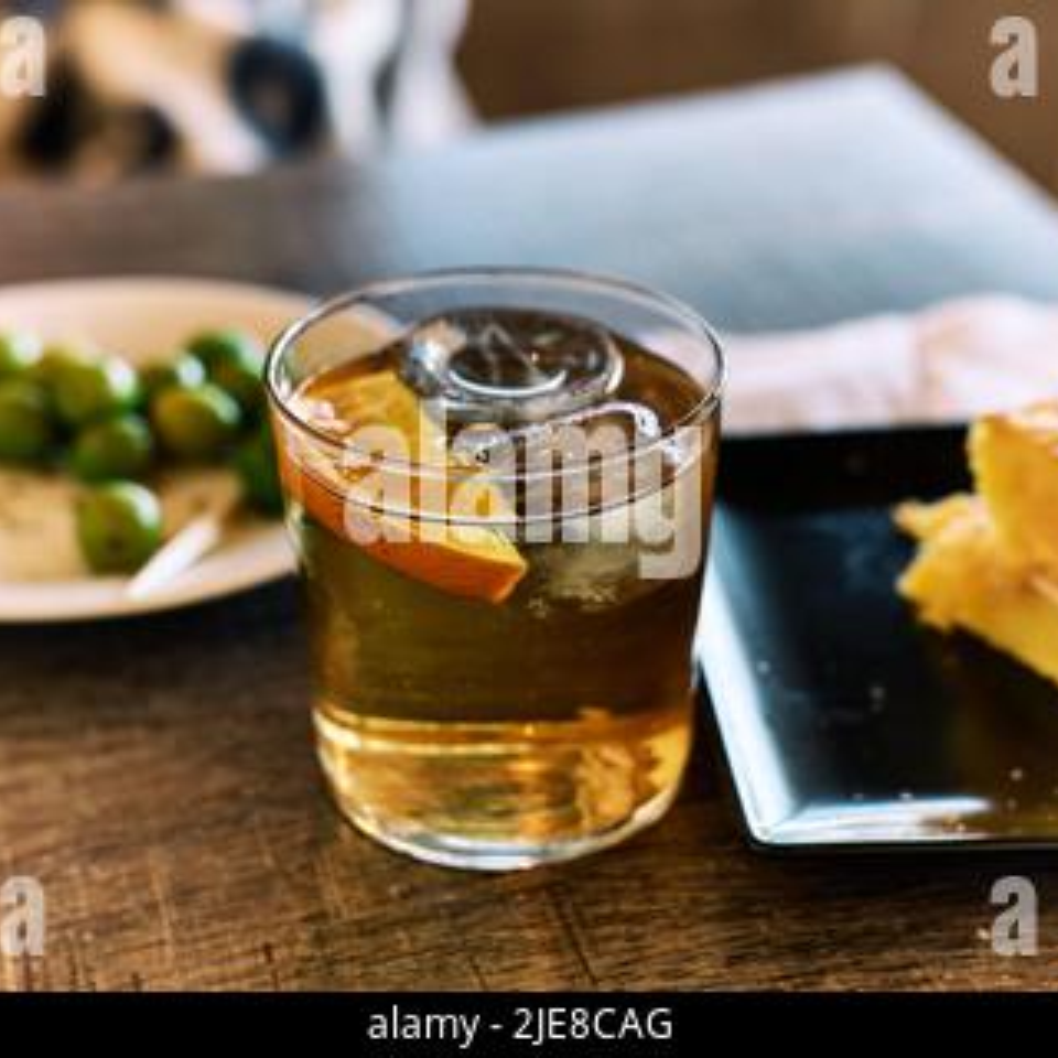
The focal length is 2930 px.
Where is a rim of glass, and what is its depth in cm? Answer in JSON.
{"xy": [490, 276], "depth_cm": 56.7}
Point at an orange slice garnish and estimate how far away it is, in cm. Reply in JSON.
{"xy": [391, 530], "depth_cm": 49.9}
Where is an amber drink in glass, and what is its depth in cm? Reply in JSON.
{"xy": [500, 557], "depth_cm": 49.6}
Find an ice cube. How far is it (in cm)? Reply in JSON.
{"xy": [510, 365], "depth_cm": 53.5}
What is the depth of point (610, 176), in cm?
82.2
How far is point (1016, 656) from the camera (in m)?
0.57
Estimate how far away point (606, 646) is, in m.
0.51
